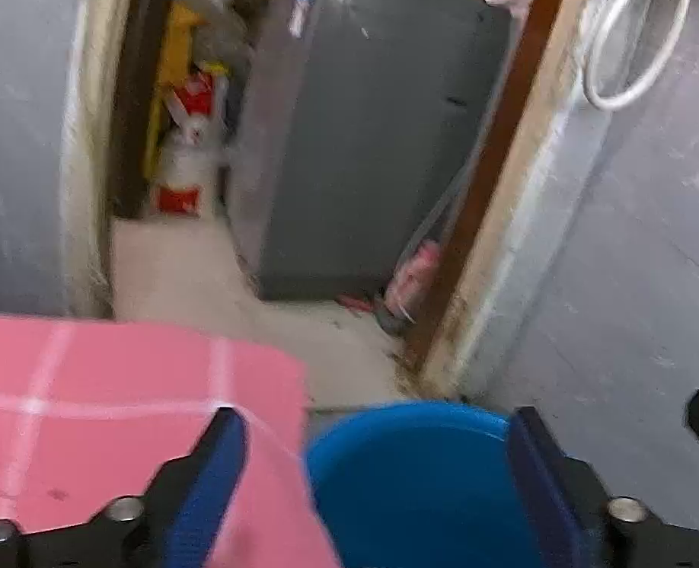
1. From where this photo was taken, how far away is pixel (116, 202)?
A. 2.29 meters
B. 1.35 meters
C. 6.57 meters
D. 3.88 meters
B
2. From where this photo was taken, how far away is pixel (604, 370)?
A. 1.38 meters
B. 0.71 meters
B
3. From where this photo was taken, how far away is pixel (459, 138)?
A. 1.10 meters
B. 1.63 meters
A
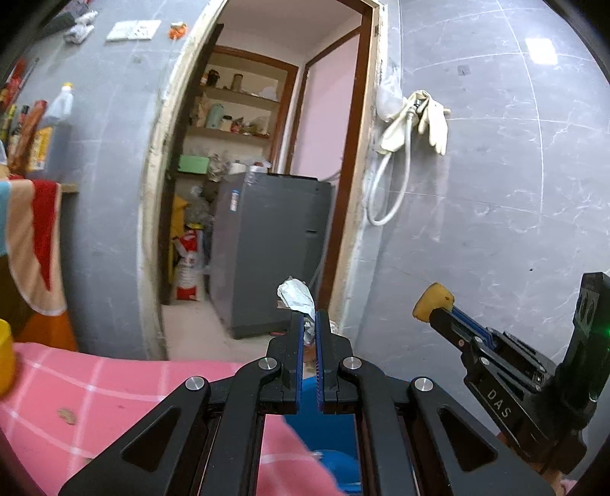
4. From where this photo was taken, how far away is pixel (175, 261)?
A. 0.29 meters
B. 1.39 meters
C. 0.63 meters
B
5. From where this photo was taken, how far away is pixel (459, 388)?
A. 0.54 meters
B. 0.34 meters
A
6. From where this photo was taken, how far away is pixel (363, 66)?
A. 1.08 meters
B. 0.76 meters
B
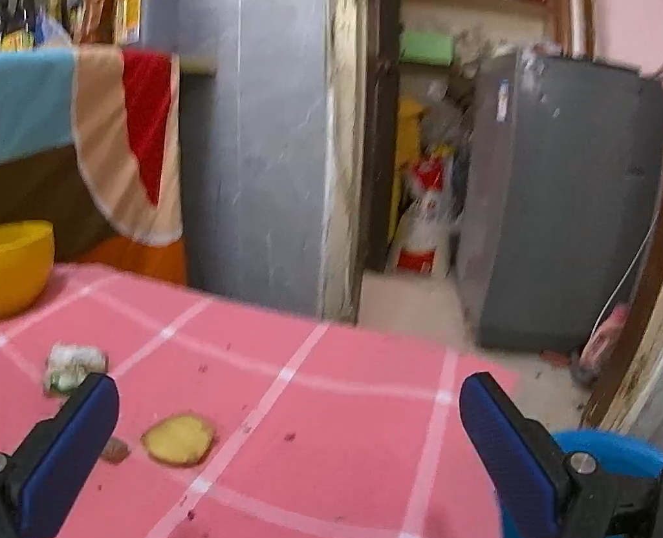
7. From where this photo was taken, how far away is pixel (416, 259)?
A. 1.56 meters
B. 4.21 meters
C. 2.56 meters
A
8. From where this photo was taken, how far away is pixel (347, 345)?
A. 1.29 meters
B. 0.61 meters
C. 2.71 meters
D. 0.29 meters
D
9. From where this photo was taken, how far away is pixel (0, 382)?
A. 0.11 meters
B. 0.06 meters
C. 0.20 meters
D. 0.04 meters
C
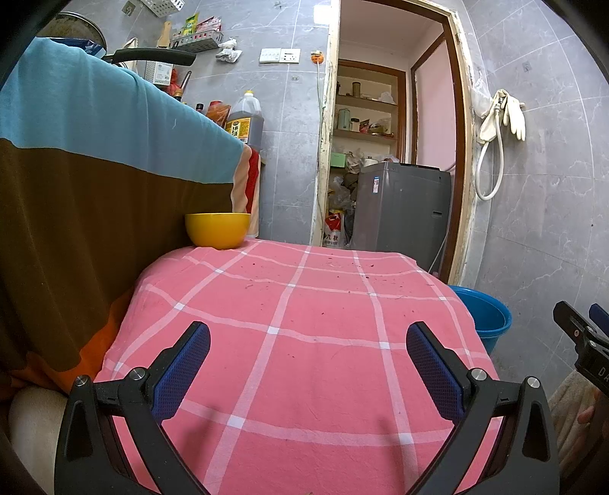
10. From where this photo was taken, how far away is pixel (289, 336)?
A. 0.11 meters
B. 0.20 meters
B
11. From where this photo was taken, how far away is pixel (152, 85)?
A. 0.08 meters
B. 0.04 meters
C. 0.16 meters
D. 0.32 meters
C
12. From where this photo was taken, how far away is pixel (295, 91)?
A. 0.76 meters
B. 1.59 meters
A
